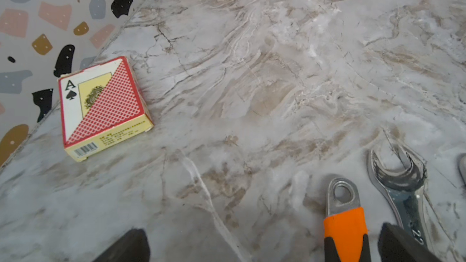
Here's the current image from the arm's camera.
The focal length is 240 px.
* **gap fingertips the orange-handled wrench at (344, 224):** 87 millimetres
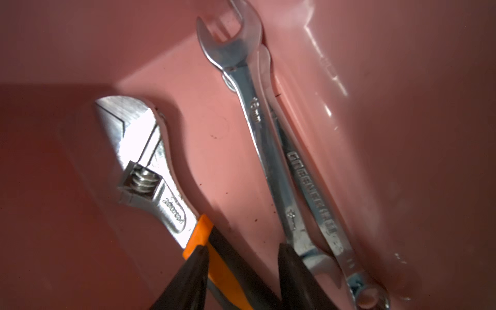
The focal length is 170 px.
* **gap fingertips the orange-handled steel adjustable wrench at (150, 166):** 70 millimetres
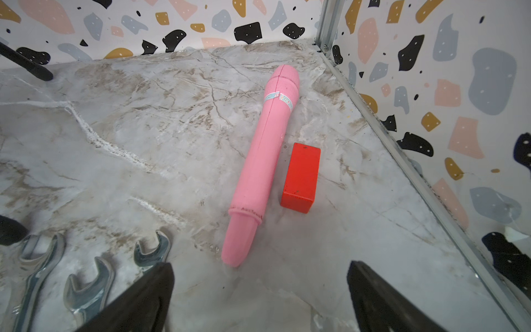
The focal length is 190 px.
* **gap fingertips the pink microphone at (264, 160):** 99 millimetres
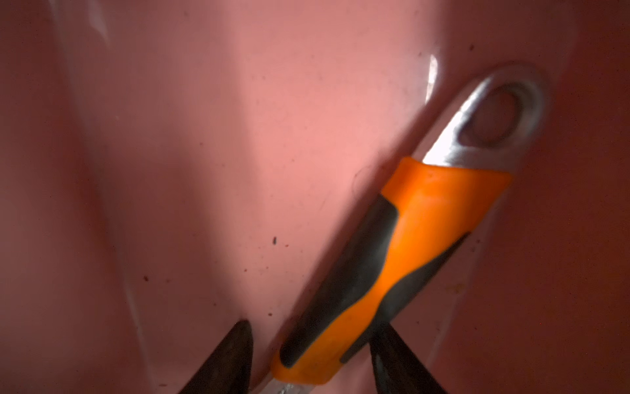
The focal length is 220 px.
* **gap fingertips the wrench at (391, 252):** 53 millimetres
